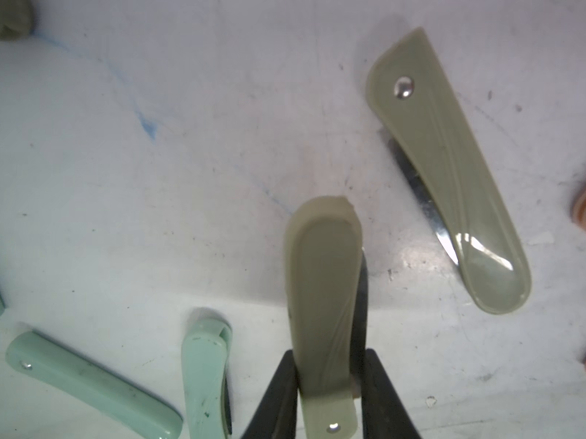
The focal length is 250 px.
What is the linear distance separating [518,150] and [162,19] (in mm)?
123

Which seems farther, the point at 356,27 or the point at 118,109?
the point at 118,109

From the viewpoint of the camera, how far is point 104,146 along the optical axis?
10.2 cm

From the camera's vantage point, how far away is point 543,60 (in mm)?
66

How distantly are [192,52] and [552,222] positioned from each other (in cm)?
13.9

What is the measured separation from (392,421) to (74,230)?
13.9cm

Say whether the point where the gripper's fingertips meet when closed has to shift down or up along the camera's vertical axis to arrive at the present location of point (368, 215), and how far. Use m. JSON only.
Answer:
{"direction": "up", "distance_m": 0.052}

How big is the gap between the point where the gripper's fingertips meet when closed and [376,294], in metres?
0.034

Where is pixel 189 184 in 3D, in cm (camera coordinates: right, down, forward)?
(-4.0, -1.3, 10.1)

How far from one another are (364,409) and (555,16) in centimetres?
12.8

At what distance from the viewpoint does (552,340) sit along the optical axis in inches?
3.85

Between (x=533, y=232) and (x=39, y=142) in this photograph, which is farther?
(x=39, y=142)

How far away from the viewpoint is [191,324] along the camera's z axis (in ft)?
0.421

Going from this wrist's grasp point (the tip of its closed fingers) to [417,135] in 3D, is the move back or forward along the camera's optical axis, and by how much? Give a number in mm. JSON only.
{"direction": "back", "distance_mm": 18}

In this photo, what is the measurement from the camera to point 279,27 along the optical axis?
77 mm

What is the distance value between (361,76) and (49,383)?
0.208 meters

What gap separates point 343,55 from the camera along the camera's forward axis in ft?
0.251

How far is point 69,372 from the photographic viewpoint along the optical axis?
0.470ft

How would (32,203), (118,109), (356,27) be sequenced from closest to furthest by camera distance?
(356,27) < (118,109) < (32,203)

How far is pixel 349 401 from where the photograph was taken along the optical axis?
8.7 centimetres

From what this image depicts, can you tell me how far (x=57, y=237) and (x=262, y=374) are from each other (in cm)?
11.2

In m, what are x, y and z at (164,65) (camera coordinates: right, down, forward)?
(-0.042, -0.048, 0.088)

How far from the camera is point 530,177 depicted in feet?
0.255

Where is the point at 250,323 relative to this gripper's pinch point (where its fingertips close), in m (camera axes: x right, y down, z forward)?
(-0.031, -0.004, 0.027)

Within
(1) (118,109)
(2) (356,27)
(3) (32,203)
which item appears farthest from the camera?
(3) (32,203)

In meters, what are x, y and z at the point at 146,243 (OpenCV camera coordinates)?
(-0.062, 0.010, 0.115)
